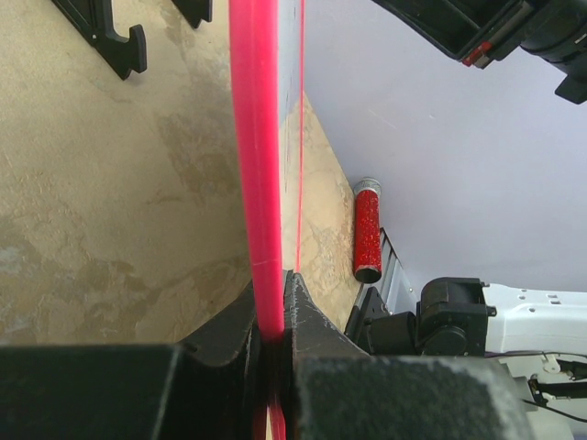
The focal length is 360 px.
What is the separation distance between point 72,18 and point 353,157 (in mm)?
498

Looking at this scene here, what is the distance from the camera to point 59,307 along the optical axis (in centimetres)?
17.9

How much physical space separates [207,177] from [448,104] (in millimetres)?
457

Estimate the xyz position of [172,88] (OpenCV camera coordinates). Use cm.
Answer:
(-11.3, -12.0, 31.6)

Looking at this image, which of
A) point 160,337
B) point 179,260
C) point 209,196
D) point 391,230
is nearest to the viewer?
point 160,337

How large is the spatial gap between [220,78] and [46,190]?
0.25 meters

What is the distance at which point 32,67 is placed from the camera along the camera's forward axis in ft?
0.69

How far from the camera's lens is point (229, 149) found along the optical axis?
360mm

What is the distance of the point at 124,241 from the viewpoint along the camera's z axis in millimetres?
223

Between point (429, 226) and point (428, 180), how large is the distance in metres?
0.09

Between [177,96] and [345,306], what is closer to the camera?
[177,96]

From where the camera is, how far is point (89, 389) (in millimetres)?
38

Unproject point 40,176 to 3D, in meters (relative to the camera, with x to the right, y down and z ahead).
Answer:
(-0.141, -0.025, 0.193)

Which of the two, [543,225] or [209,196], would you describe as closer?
[209,196]

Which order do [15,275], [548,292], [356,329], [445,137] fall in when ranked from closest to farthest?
[15,275] → [548,292] → [356,329] → [445,137]

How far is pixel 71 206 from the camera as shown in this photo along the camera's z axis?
7.94 inches

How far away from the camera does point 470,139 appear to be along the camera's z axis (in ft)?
1.97

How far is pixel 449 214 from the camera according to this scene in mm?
664

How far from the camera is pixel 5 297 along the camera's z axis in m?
0.16

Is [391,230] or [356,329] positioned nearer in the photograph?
[356,329]

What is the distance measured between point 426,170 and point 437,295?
307 millimetres

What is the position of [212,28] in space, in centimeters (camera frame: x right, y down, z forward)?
(-10.2, -22.7, 41.5)

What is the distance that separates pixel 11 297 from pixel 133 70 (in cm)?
19.5
